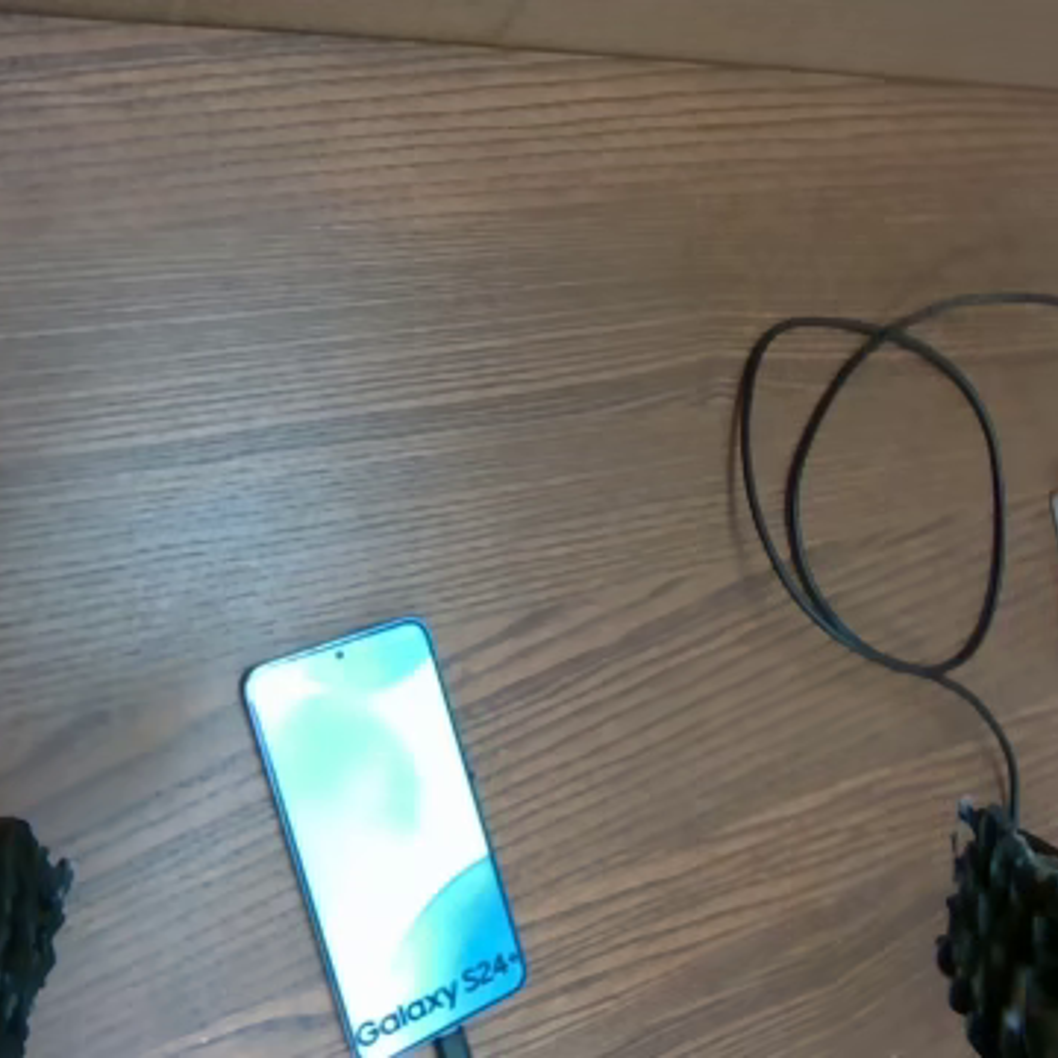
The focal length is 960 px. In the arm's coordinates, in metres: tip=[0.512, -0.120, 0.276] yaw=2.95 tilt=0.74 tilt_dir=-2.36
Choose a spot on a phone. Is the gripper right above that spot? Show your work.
Phone: pixel (386, 839)
Where the gripper would land: (148, 716)
Gap right in the picture ≈ 0.089 m
Gap up in the picture ≈ -0.047 m
Picture right, in the arm's axes = (cos(yaw), sin(yaw)) = (cos(2.95), sin(2.95)) = (-0.982, 0.190)
Picture up, in the arm's axes = (-sin(yaw), cos(yaw)) = (-0.190, -0.982)
Move = gap right × picture right + gap up × picture up = 0.089 × (-0.982, 0.190) + (-0.047) × (-0.190, -0.982) = (-0.078, 0.063) m
Target = tip + move = (0.512, -0.120) + (-0.078, 0.063) = (0.434, -0.057) m
Length of the move = √((-0.078)² + 0.063²) = 0.100 m
Lined up (within 0.02 m)? 0.100 ≥ 0.02, so no
